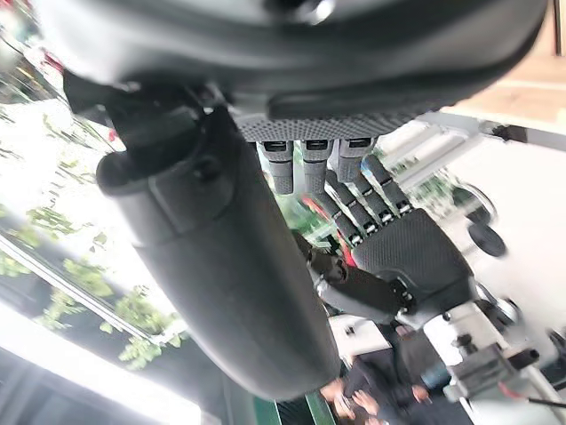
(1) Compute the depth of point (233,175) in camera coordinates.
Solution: The camera depth at point (233,175) is 6.3cm.
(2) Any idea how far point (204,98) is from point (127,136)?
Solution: A string stretched from point (204,98) to point (127,136) would measure 1.8cm.
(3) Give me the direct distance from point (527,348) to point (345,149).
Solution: The actual distance between point (527,348) and point (345,149) is close to 20.0cm.
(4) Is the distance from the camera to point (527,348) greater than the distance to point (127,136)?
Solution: Yes
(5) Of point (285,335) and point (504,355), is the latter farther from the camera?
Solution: Yes
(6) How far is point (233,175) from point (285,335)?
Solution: Straight-line distance, point (233,175) to point (285,335): 5.1cm.
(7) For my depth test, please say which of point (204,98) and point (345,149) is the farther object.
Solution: Of the pair point (204,98) and point (345,149), the one farther out is point (345,149).
